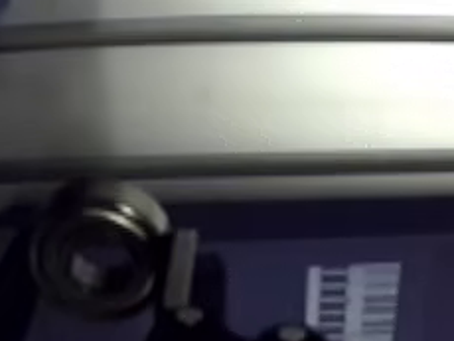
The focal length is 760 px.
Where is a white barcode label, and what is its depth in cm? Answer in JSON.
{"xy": [348, 290], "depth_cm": 28.7}
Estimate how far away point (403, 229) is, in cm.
25.8
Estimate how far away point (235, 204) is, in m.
0.276
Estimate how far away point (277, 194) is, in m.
0.278
